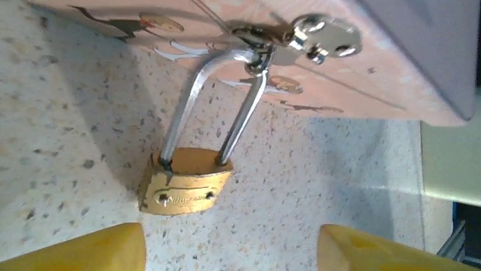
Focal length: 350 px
Operator: Euclidean distance, fingertips → the padlock near (185,179)? I need it in inches. Use a full sentence.
Robot: Distance from the claw tips to the padlock near (185,179) is estimated at 1.2 in.
